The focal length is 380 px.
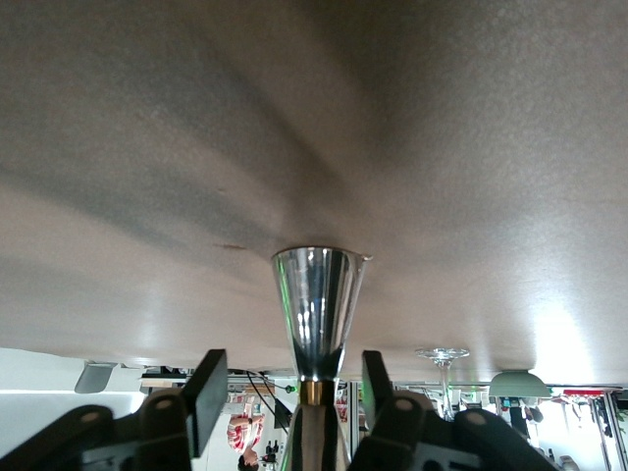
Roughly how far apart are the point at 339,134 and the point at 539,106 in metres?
0.041

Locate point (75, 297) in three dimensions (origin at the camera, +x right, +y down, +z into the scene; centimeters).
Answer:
(-15.9, 3.8, 24.8)

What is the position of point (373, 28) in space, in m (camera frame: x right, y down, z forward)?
(0.009, -0.034, 0.061)

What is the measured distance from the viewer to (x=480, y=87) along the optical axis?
0.234 ft

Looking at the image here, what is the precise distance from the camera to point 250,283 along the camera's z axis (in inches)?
8.00

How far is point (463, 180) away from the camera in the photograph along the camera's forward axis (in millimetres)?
102

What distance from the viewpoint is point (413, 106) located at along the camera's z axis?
0.077 metres

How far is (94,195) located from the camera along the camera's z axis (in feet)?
0.377

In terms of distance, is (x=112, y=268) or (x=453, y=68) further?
(x=112, y=268)

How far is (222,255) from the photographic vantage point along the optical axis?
16.3 cm

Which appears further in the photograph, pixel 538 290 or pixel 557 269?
pixel 538 290

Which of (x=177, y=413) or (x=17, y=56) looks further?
(x=177, y=413)

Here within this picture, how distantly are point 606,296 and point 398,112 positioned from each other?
0.699ft

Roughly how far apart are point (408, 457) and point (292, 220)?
0.077m

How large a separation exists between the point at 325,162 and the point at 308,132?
1.2 cm

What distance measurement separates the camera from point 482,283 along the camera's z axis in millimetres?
196

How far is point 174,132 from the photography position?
0.281 feet

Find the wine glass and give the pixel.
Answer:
[442, 358]
